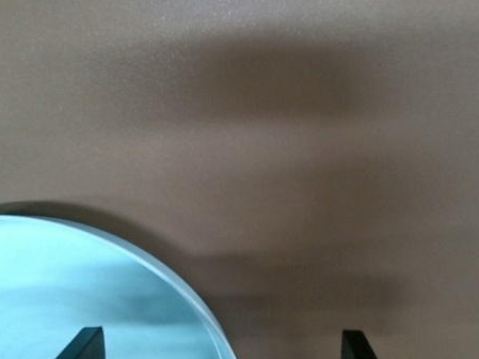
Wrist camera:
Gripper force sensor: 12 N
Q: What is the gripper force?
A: 12 N
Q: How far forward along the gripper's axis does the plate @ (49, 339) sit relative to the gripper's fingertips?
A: approximately 26 millimetres
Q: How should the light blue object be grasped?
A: Gently, by its rim
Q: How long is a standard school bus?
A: A full-size school bus is about 11 to 12 metres long.
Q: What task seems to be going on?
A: Possibly handling a plate
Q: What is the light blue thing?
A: A plate or shallow dish
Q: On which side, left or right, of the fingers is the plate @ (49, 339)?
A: left
